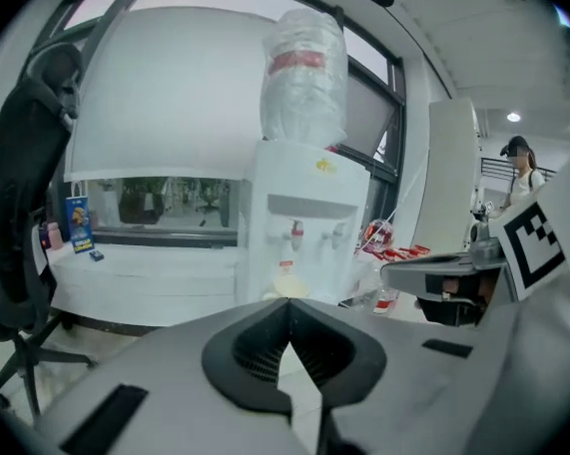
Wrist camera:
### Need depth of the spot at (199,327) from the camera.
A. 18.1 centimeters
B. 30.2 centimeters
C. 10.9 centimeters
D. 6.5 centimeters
D

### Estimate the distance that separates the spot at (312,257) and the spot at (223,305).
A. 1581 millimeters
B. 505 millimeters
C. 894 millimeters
B

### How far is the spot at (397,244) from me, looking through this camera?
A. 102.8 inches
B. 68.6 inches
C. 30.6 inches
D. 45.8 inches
D

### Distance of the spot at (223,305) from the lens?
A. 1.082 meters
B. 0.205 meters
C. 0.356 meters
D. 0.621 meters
D

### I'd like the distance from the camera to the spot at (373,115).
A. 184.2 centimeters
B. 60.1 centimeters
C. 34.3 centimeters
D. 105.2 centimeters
D

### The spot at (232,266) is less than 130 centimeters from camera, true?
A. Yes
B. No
A

